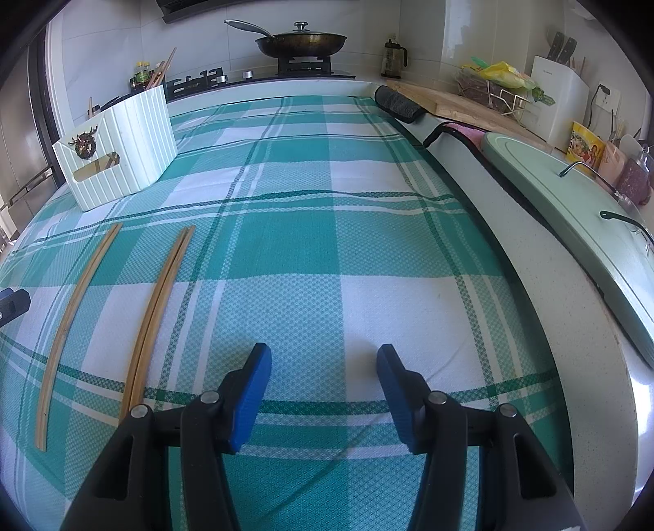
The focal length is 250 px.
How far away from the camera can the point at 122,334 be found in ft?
0.404

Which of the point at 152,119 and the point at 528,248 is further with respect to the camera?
the point at 152,119

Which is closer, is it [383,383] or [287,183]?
[383,383]

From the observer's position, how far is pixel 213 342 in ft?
0.410

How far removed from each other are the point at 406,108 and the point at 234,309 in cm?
35.2

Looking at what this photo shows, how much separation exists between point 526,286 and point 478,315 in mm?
44

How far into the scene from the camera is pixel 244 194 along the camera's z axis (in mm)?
216

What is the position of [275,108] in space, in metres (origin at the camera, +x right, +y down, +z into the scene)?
(-0.106, -0.391, 0.457)

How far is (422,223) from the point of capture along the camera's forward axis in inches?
7.28

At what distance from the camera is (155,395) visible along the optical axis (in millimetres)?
103

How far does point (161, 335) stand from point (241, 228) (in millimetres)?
98

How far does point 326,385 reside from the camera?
0.112 m

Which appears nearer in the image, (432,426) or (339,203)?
(432,426)

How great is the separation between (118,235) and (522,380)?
1.128 ft

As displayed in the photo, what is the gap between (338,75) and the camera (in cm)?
55.6

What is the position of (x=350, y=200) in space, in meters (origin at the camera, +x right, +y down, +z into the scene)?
(0.023, -0.070, 0.205)

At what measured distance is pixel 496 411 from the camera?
0.204 feet

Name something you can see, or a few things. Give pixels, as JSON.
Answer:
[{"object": "cutting board", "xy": [458, 102]}, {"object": "pan", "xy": [303, 41]}, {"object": "pale green sink cover", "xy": [572, 213]}]
